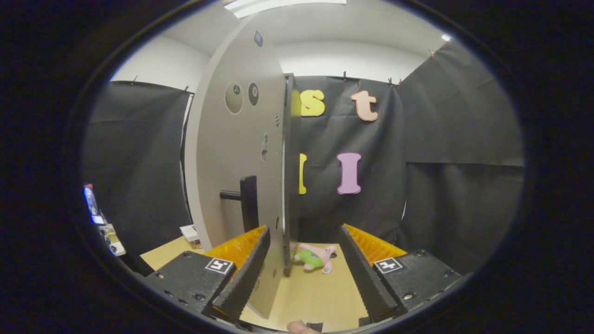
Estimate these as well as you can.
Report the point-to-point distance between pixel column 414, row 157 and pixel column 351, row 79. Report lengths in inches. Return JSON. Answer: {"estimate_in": 30.4}
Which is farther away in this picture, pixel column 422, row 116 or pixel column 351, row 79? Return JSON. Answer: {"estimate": "pixel column 351, row 79"}
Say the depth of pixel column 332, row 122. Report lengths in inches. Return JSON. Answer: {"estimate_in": 35.4}
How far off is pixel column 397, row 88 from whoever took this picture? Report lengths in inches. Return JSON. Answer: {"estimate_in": 30.6}
